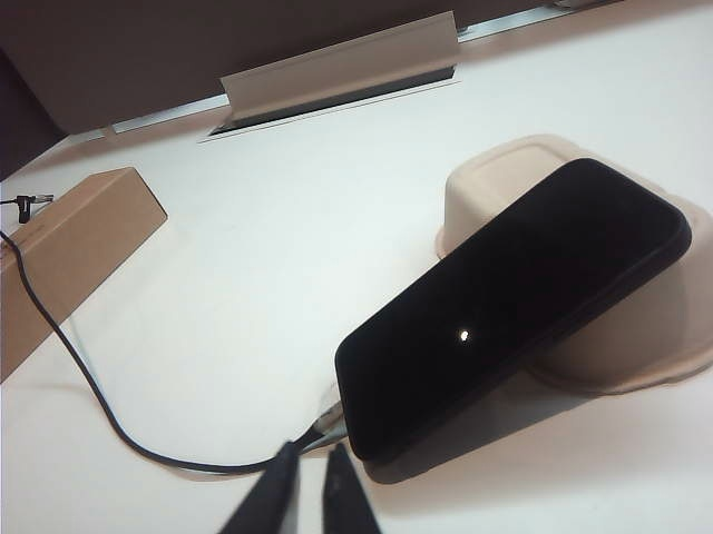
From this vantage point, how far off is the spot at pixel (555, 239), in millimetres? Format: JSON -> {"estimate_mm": 218}
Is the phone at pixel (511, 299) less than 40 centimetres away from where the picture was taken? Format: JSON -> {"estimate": true}
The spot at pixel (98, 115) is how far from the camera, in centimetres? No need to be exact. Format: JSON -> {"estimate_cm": 96}
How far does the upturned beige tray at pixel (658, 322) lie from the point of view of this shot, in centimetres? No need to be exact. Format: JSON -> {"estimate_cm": 21}
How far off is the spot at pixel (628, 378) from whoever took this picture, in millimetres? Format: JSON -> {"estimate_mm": 222}
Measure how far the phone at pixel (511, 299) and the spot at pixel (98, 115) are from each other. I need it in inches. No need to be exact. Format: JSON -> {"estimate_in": 39}
